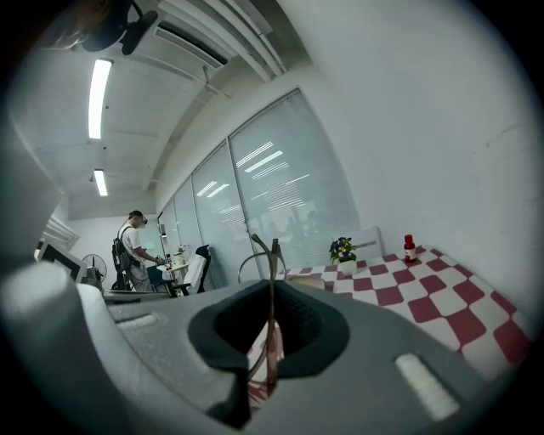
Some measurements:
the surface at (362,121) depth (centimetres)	76.4
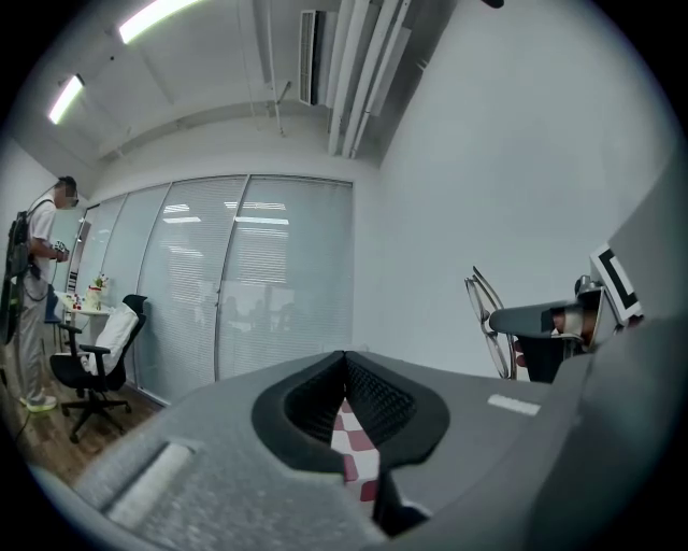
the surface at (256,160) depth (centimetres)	141.1
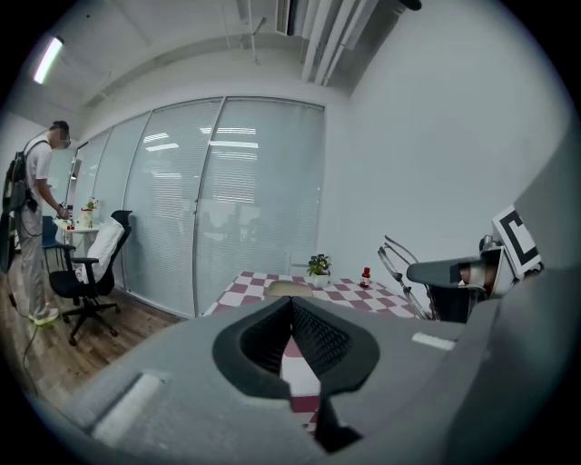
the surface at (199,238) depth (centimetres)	108.8
